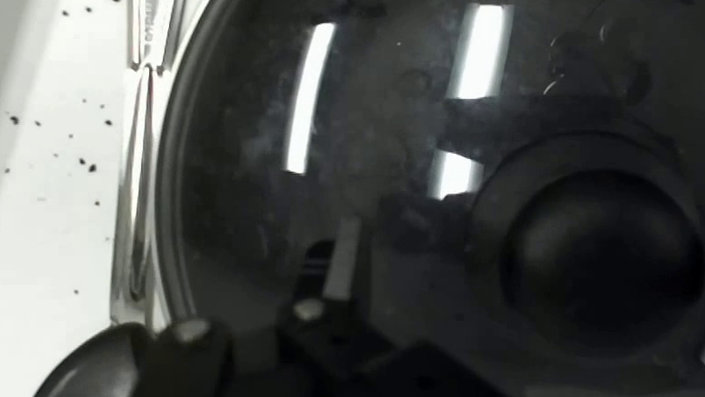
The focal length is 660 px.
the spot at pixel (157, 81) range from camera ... 338 millimetres
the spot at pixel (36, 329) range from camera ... 367 millimetres
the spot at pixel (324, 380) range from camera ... 105 millimetres
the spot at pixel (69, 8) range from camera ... 342 millimetres
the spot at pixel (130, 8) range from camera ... 336 millimetres
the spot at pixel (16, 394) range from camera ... 372 millimetres
